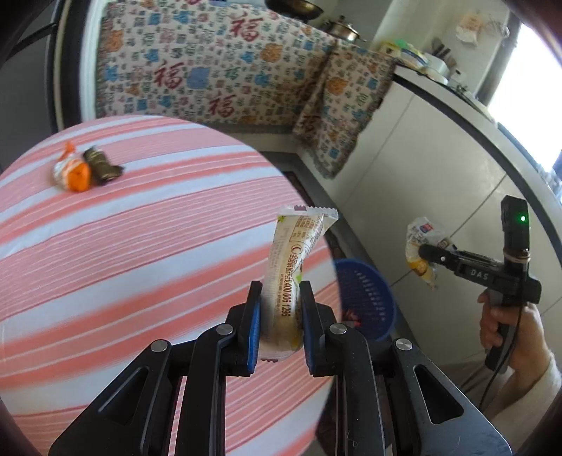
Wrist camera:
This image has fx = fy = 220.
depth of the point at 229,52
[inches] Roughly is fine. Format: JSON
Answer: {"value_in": 24}
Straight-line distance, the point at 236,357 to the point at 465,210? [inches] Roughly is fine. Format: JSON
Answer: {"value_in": 29}
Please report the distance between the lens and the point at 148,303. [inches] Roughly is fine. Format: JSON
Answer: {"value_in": 7}
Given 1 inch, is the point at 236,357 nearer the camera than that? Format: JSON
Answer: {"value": false}
